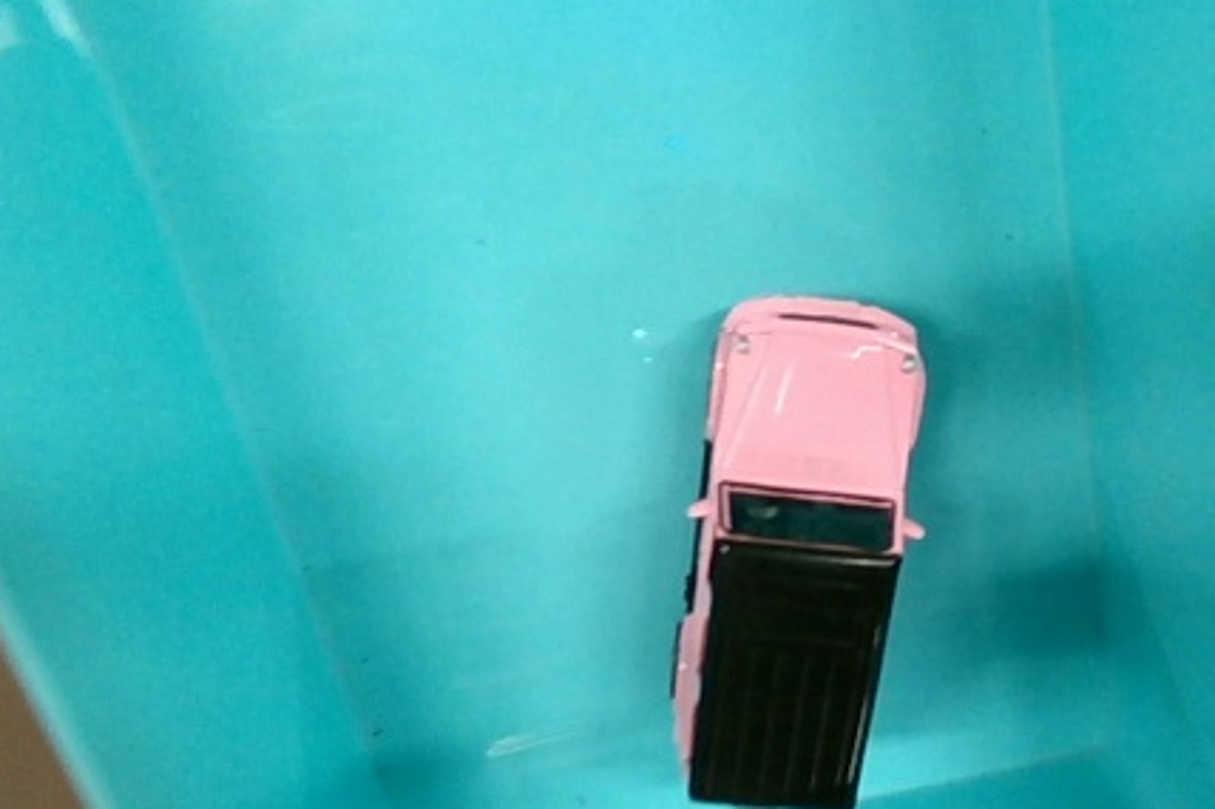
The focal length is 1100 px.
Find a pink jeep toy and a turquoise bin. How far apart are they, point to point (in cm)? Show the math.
Pink jeep toy: pixel (804, 529), depth: about 25.4 cm
Turquoise bin: pixel (293, 231), depth: about 27.0 cm
Offset in the image plane: about 14.5 cm
Depth offset = 27.0 - 25.4 = 1.6 cm
Straight-line distance = sqrt(offset in the image plane^2 + depth offset^2) = sqrt(14.5^2 + 1.6^2) = 14.6 cm
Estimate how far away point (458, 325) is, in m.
0.280
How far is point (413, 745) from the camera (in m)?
0.324
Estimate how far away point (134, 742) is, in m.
0.224
